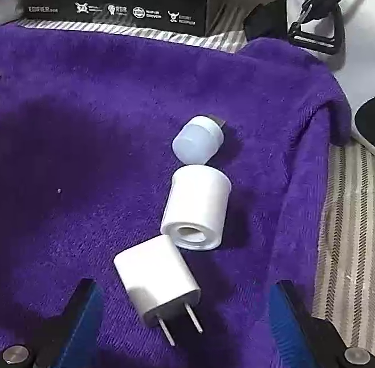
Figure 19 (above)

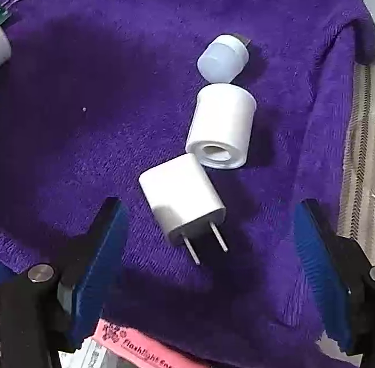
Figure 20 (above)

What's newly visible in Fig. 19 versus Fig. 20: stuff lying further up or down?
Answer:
up
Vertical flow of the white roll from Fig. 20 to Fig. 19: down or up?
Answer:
down
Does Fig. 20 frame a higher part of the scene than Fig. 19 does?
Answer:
no
